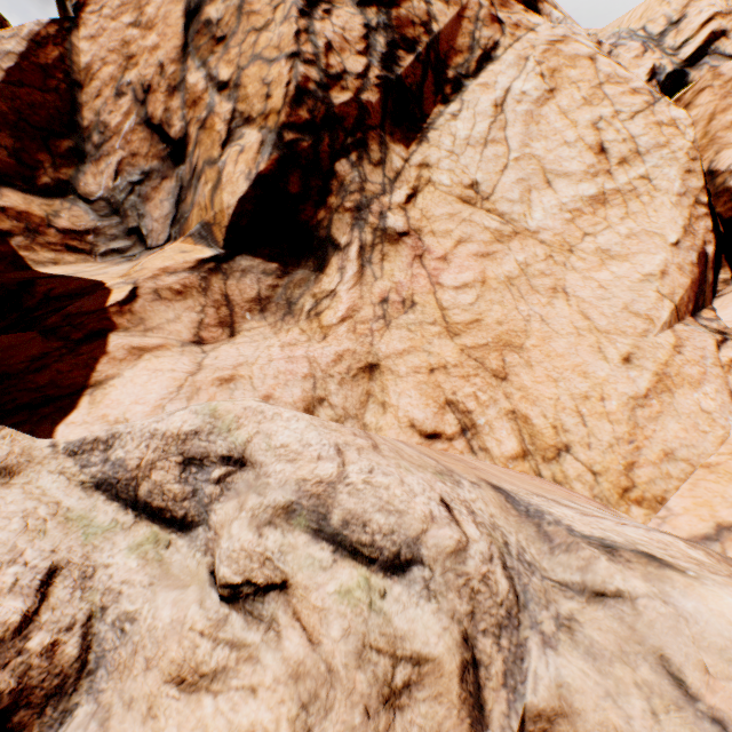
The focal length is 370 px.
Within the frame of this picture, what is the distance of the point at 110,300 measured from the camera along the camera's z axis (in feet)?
26.7

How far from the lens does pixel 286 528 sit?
12.5 ft

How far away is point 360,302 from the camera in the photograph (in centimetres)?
982

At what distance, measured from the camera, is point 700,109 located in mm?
13672

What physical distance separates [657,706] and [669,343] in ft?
28.8

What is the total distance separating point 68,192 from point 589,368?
56.8ft

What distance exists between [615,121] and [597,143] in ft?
3.77

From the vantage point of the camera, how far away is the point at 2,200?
1122 cm

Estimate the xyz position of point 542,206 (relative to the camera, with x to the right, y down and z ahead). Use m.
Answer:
(5.63, -5.08, 11.66)

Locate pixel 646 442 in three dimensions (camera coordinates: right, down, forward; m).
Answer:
(6.12, 1.66, 7.98)

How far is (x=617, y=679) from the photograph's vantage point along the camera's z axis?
2783mm

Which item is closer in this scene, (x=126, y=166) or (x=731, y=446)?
(x=731, y=446)

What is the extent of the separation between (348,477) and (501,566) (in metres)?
1.68

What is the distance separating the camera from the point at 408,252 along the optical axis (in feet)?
34.0

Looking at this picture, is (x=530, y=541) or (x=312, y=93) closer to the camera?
(x=530, y=541)

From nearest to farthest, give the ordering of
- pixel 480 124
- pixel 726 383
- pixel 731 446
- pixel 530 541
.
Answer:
pixel 530 541, pixel 731 446, pixel 726 383, pixel 480 124

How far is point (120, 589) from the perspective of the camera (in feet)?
13.5

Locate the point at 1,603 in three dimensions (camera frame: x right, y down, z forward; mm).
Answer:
(-3594, 2342, 3611)

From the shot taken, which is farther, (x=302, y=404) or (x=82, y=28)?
(x=82, y=28)

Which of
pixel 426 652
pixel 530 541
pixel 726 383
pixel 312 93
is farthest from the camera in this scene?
pixel 312 93

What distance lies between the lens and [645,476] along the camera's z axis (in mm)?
7738

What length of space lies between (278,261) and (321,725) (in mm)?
10491

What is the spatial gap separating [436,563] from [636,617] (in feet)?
5.29
